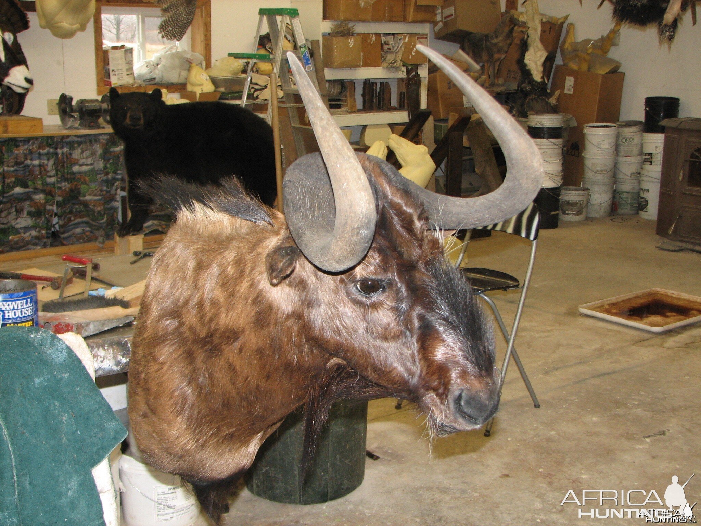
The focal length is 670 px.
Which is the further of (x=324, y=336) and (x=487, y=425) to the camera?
(x=487, y=425)

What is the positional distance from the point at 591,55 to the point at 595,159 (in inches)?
57.6

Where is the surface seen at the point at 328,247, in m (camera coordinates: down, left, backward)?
(-0.03, 0.04, -1.17)

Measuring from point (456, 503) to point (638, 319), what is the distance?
2.72 metres

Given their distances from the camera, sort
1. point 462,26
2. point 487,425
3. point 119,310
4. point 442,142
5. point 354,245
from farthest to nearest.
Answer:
point 462,26 → point 442,142 → point 487,425 → point 119,310 → point 354,245

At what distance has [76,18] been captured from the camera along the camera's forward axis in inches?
229

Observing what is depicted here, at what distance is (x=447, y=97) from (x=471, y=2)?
1.22m

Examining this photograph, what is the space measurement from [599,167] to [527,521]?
21.0 ft

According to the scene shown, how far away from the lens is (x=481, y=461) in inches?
127

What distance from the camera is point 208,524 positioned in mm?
2586

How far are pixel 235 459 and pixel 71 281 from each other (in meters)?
2.22

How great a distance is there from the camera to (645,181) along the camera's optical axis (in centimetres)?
823

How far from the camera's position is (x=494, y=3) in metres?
8.76

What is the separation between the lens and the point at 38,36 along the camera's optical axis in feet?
20.6

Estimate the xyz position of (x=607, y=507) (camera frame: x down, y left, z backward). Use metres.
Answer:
(1.04, -1.10, -2.86)

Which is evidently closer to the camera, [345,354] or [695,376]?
[345,354]

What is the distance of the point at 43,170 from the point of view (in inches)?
237

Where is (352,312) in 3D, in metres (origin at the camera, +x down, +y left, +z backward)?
(0.10, 0.00, -1.32)

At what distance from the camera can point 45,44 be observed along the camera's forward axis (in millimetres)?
6340

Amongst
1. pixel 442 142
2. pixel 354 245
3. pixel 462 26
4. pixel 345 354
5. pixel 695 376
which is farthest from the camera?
pixel 462 26

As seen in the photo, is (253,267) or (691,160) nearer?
(253,267)

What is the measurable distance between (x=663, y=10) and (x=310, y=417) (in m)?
6.22

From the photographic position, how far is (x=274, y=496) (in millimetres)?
2867
